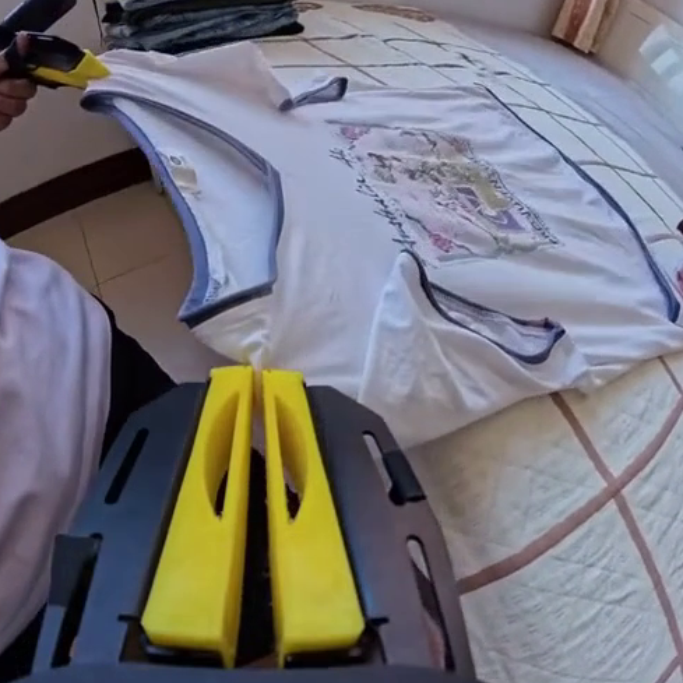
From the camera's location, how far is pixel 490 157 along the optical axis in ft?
1.66

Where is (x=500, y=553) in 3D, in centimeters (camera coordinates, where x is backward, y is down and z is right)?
(-24.5, 14.4, 12.2)

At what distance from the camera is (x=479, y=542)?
0.828 feet

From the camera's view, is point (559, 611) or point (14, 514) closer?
point (14, 514)

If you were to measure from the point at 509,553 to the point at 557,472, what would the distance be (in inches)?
2.90

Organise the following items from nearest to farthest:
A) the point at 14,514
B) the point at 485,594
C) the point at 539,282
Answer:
the point at 14,514 → the point at 485,594 → the point at 539,282

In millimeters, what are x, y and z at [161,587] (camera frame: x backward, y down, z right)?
(-54, 42, -31)

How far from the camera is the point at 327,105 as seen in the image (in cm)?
50.9

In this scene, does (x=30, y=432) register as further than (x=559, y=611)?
No

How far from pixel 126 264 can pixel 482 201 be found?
1.01 meters

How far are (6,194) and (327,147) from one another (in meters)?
1.25

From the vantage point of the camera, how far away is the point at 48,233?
1095 millimetres

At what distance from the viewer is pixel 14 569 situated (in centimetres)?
14.5

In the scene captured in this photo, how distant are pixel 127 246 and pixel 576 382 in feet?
3.95

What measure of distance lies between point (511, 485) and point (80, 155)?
4.838 feet

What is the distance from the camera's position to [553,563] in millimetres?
235

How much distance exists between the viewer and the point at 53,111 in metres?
0.91

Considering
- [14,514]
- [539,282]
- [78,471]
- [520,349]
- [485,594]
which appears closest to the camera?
[14,514]

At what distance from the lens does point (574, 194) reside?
516mm

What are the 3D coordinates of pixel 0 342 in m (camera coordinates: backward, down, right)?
(-0.178, -0.010, -0.202)

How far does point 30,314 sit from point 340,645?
277 mm

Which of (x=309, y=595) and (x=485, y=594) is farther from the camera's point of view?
(x=485, y=594)

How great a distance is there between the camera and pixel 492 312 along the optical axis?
0.33 meters
